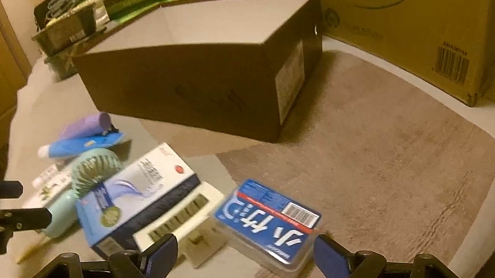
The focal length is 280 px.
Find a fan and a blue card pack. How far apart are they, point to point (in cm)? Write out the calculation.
Fan: pixel (88, 180), depth ~ 25.1 cm
Blue card pack: pixel (268, 224), depth ~ 20.6 cm
Offset across the image ~ 18.1 cm
Depth offset = 25.1 - 20.6 = 4.5 cm
Total distance = sqrt(offset across the image**2 + depth offset**2) = sqrt(18.1**2 + 4.5**2) = 18.7 cm
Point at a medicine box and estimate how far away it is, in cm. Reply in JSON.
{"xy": [140, 198], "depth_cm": 23.2}
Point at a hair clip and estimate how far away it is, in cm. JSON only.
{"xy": [184, 216], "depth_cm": 23.1}
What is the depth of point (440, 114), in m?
0.298
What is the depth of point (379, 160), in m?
0.267
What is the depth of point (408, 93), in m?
0.335
